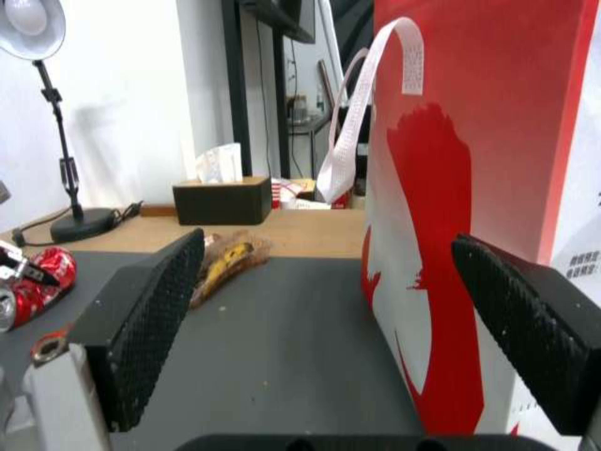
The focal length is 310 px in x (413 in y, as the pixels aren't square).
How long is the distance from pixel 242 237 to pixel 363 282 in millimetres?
262

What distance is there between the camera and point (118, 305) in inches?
3.20

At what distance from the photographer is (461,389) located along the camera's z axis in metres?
0.19

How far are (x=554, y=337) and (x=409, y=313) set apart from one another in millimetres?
192

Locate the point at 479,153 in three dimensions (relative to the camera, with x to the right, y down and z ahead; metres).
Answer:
(0.093, -0.028, 0.158)

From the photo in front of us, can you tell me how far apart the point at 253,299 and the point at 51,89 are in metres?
0.67

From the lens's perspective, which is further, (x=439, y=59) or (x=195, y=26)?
(x=195, y=26)

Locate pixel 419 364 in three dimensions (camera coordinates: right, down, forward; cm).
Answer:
(9.8, 8.7, 25.2)

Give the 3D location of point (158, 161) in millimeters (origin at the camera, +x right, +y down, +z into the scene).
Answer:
(-391, -132, 825)

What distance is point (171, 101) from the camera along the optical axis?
2.693 ft

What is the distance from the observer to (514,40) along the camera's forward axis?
131 millimetres

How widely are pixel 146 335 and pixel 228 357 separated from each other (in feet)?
1.02

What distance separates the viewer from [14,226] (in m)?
1.04

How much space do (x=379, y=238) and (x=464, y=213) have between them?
14.9 centimetres

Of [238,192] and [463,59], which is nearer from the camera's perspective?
[463,59]

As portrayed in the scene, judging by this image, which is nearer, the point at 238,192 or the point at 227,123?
the point at 238,192

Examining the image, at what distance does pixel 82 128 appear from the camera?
0.90m

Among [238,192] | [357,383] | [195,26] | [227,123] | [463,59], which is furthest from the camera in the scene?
[227,123]

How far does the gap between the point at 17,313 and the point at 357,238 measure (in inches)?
22.34

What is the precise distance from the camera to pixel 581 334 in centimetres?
7.0

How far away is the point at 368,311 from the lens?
430 millimetres

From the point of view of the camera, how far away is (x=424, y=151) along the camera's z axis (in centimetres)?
20.8

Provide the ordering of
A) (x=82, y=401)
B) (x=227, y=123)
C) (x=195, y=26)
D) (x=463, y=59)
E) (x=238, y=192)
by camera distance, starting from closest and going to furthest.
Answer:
(x=82, y=401), (x=463, y=59), (x=238, y=192), (x=195, y=26), (x=227, y=123)
